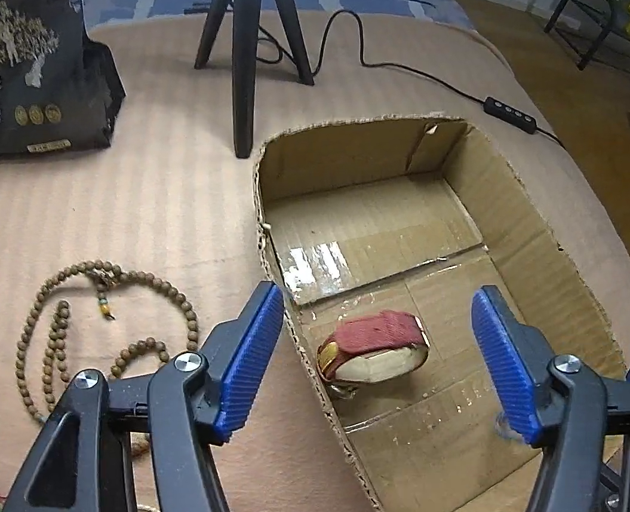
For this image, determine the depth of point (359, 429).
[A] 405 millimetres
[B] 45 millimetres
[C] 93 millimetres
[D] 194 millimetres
[D]
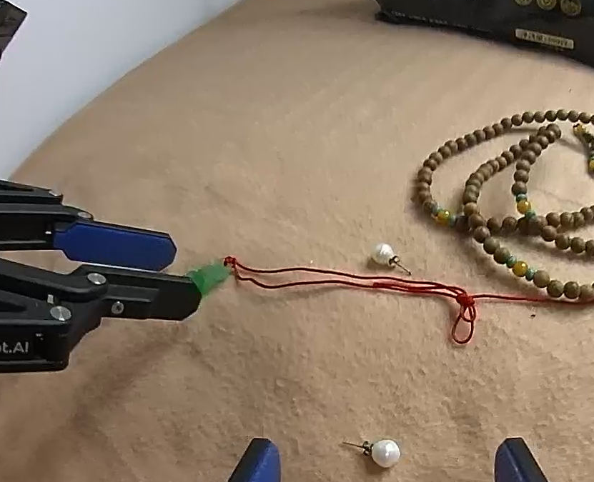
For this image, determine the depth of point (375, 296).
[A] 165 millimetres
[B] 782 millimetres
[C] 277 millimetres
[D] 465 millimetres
[A]
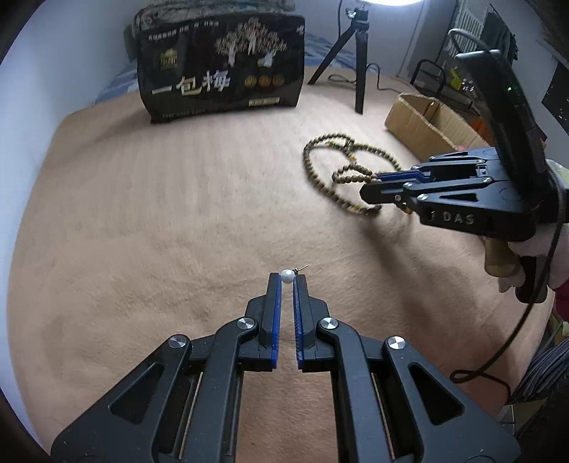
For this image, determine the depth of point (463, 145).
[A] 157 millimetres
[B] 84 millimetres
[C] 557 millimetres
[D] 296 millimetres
[D]
